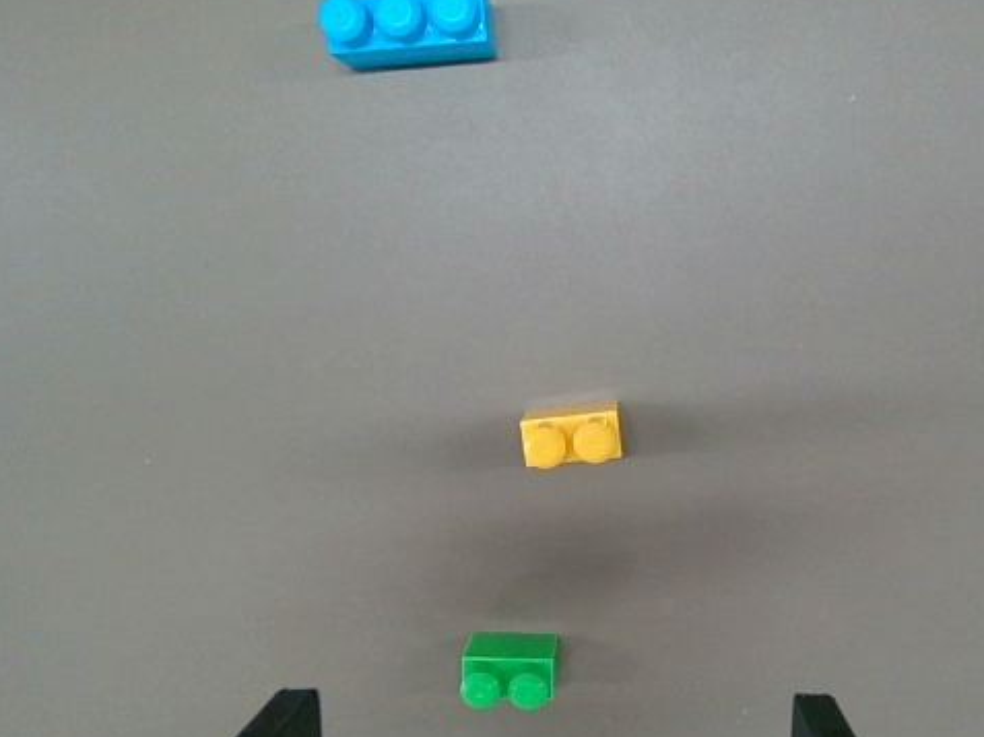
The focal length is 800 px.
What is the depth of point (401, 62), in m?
0.493
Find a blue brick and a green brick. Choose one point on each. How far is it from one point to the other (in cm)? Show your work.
Blue brick: pixel (407, 27), depth ≈ 45.2 cm
Green brick: pixel (508, 671), depth ≈ 54.4 cm
Offset in the image plane ≈ 39.8 cm
Depth offset = 54.4 - 45.2 = 9.2 cm
Distance = √(offset in the image plane² + depth offset²) = √(39.8² + 9.2²) = 40.8 cm
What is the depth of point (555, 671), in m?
0.584
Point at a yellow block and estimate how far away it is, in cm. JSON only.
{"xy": [574, 438], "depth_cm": 51.6}
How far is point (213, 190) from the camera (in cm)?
51.7
